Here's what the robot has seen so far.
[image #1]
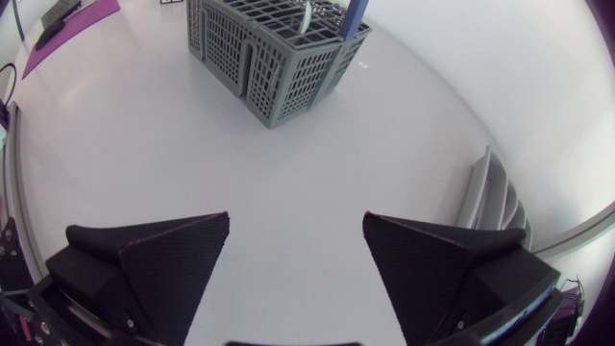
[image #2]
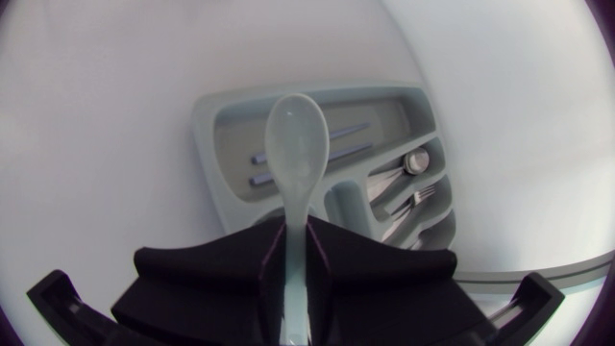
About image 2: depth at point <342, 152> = 9.7 inches
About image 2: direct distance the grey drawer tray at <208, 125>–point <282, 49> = 5.7 inches
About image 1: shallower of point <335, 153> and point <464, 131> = point <335, 153>
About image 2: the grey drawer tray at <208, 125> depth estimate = 5.5 inches
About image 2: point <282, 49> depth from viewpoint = 9.0 inches
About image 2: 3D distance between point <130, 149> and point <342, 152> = 8.3 inches
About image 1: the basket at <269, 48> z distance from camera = 6.9 inches
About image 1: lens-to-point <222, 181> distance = 8.5 inches
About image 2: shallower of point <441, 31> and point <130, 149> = point <130, 149>
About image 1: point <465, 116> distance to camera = 18.1 inches
